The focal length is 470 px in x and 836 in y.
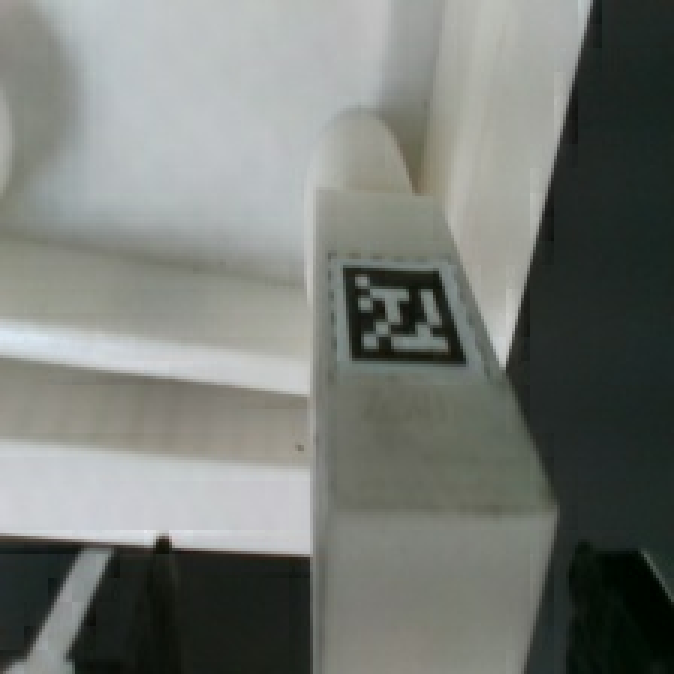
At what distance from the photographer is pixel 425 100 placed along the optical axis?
144 mm

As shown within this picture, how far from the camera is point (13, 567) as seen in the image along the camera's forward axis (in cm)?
18.1

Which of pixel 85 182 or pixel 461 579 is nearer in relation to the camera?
pixel 461 579

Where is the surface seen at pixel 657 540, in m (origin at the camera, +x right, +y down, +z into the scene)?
(0.146, 0.054, 0.220)

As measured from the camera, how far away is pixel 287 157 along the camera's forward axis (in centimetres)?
14.5

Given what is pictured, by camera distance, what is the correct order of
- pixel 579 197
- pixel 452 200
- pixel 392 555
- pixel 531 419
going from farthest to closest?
pixel 531 419, pixel 579 197, pixel 452 200, pixel 392 555

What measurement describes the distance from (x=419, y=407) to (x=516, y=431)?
0.047ft

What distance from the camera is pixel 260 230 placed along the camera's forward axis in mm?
151

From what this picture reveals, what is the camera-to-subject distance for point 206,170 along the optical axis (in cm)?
14.3

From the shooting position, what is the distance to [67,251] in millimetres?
145

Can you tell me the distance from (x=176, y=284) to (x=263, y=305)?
0.087 feet

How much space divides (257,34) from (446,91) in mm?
54

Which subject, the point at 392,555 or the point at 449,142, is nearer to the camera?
the point at 392,555

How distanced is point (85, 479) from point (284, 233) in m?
0.07

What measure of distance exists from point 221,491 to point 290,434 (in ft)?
0.08

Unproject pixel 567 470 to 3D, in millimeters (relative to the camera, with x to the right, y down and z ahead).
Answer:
(94, 33, 200)

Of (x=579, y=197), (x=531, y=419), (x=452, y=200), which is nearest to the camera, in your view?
(x=452, y=200)

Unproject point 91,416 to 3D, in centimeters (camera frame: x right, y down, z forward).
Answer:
(-7.4, 1.4, 14.2)

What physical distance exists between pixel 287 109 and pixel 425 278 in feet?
0.21

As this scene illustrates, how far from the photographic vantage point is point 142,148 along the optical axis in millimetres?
139

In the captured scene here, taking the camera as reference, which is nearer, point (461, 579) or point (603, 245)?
point (461, 579)

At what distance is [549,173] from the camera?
12.7cm

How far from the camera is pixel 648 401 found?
0.636ft
